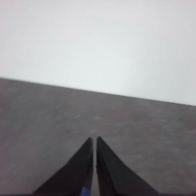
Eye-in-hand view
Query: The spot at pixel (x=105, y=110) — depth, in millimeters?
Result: 681
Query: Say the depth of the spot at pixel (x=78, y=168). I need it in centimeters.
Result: 8.3
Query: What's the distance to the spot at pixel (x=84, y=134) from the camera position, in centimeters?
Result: 53.7
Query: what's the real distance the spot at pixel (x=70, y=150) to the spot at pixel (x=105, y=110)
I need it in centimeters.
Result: 25.0
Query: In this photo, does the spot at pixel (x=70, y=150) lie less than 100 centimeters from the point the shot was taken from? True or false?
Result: true
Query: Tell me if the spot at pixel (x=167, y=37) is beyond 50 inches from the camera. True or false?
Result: false
